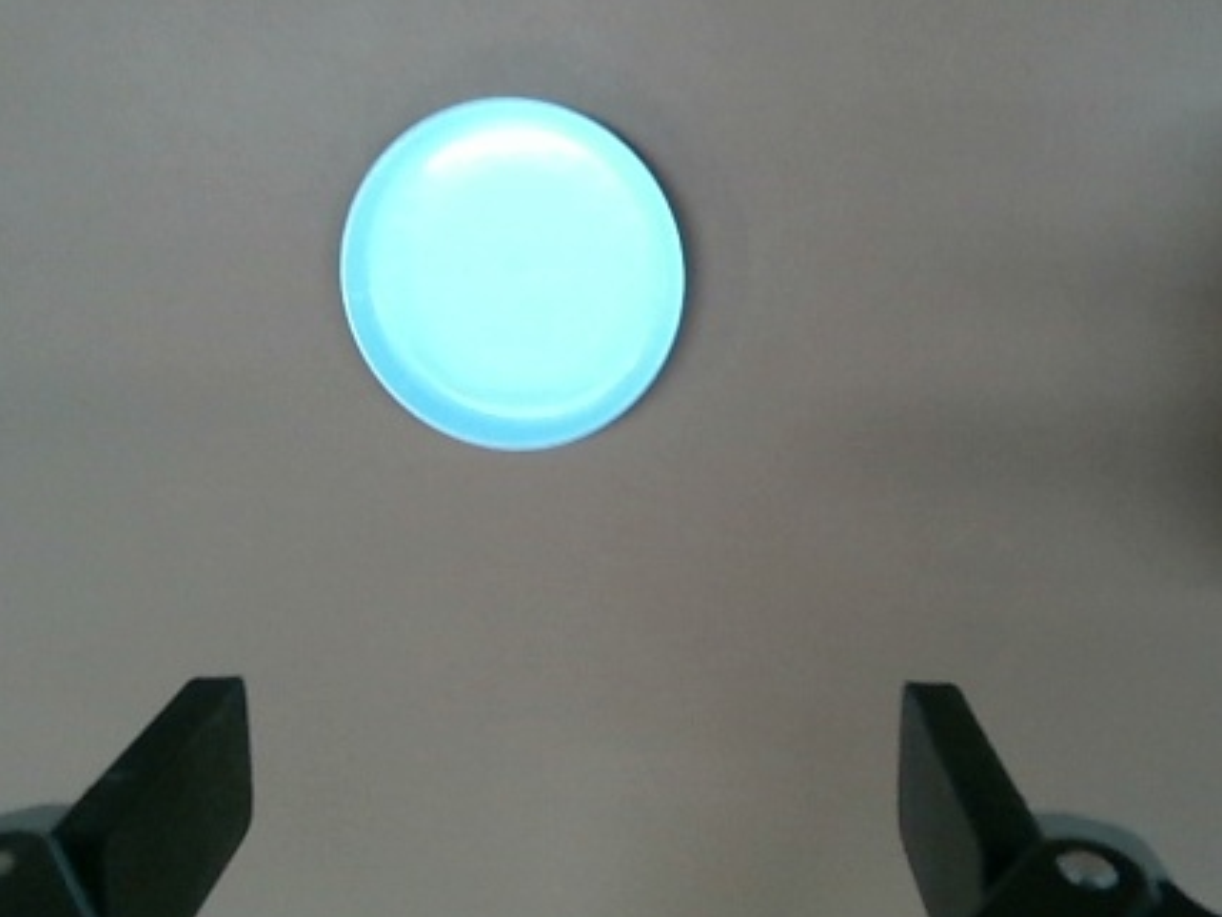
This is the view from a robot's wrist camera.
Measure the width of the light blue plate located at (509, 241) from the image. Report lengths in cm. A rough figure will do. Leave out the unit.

19

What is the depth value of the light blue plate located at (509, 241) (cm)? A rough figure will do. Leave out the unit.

60

